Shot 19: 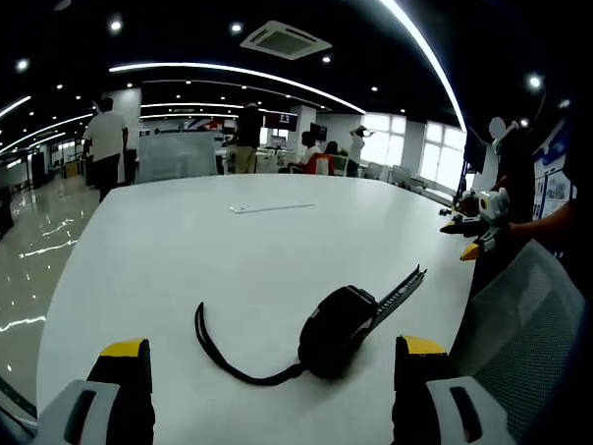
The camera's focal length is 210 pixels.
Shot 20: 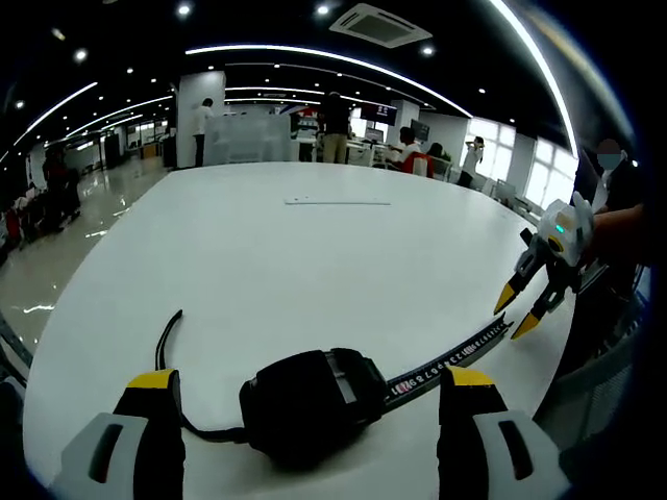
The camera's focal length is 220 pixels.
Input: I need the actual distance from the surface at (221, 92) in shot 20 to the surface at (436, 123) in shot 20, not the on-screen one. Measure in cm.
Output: 628.4 cm
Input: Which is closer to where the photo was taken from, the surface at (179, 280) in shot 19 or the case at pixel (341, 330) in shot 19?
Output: the case at pixel (341, 330) in shot 19
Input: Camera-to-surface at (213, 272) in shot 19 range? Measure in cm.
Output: 31.2 cm
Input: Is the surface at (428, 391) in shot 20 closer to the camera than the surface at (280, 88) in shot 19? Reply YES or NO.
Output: YES
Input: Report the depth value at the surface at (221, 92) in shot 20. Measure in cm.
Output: 403.3 cm
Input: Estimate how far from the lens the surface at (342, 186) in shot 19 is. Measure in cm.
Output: 121.8 cm
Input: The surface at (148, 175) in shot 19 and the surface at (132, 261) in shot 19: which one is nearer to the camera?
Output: the surface at (132, 261) in shot 19
